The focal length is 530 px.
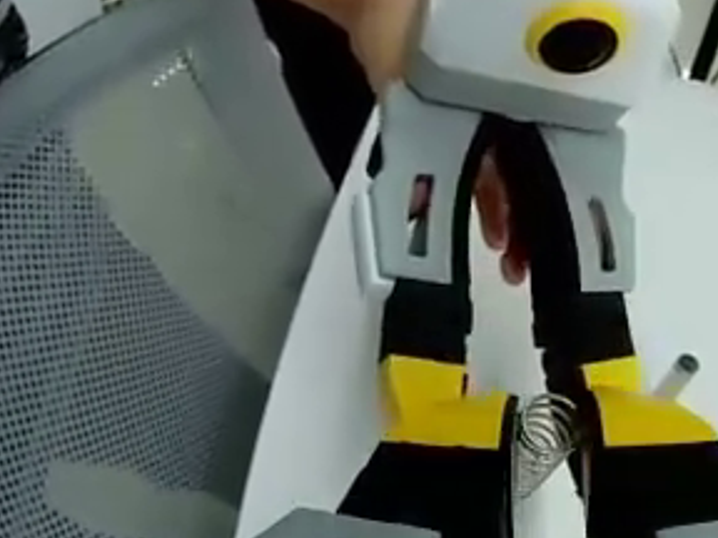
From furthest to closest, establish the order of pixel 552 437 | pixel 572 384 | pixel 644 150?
pixel 644 150 > pixel 572 384 > pixel 552 437

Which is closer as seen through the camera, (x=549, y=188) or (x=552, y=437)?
(x=552, y=437)

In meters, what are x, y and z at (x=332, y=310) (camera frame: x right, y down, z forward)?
(-0.016, 0.024, 0.311)

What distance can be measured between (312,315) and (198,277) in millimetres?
70

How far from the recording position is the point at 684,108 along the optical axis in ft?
1.53

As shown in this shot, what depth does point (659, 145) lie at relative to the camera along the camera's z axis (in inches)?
16.42

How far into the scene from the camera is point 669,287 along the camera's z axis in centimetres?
30.6

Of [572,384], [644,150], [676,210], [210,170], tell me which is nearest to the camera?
[572,384]

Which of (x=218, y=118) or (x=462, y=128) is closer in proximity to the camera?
(x=462, y=128)

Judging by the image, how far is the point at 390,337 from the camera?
0.15 meters

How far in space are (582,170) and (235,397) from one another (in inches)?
8.57

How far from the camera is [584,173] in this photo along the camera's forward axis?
0.533 feet

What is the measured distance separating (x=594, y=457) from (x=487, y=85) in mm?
110

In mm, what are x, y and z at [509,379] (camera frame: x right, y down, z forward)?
(77, 61, 272)

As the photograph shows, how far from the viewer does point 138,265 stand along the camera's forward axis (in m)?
0.24

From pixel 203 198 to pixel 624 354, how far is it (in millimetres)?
222

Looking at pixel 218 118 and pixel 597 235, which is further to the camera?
pixel 218 118

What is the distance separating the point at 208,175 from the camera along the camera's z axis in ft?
0.93

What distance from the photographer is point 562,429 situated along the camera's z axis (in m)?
0.12

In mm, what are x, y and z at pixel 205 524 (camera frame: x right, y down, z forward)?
(-89, 133, 248)

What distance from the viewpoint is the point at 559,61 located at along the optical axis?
13.0cm

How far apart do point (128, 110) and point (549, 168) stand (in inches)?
7.85

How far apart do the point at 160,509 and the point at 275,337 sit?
12.9cm
